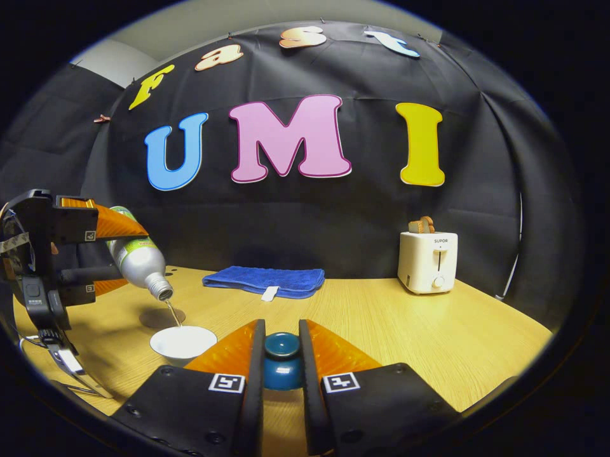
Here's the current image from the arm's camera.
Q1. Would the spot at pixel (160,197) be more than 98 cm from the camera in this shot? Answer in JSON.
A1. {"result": false}

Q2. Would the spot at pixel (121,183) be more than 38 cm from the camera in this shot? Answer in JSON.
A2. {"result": true}

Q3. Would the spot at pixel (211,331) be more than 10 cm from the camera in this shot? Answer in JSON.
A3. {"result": true}

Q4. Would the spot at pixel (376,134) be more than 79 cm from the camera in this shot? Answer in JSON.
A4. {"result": false}

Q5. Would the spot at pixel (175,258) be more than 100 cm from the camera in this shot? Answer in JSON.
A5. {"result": false}

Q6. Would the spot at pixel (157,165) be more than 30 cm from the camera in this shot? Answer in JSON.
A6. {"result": true}

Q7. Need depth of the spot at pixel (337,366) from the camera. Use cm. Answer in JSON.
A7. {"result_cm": 7.6}

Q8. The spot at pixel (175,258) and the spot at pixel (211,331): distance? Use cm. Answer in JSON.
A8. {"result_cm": 61.8}

